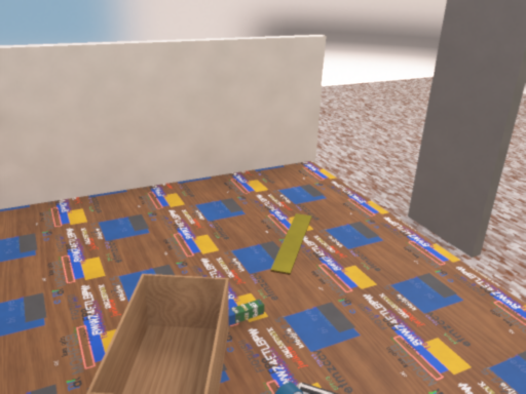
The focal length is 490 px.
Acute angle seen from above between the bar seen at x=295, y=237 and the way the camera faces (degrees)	14
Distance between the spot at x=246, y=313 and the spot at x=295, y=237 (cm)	21.6
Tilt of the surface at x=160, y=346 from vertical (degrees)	90
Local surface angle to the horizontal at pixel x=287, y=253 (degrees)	0
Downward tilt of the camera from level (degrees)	26
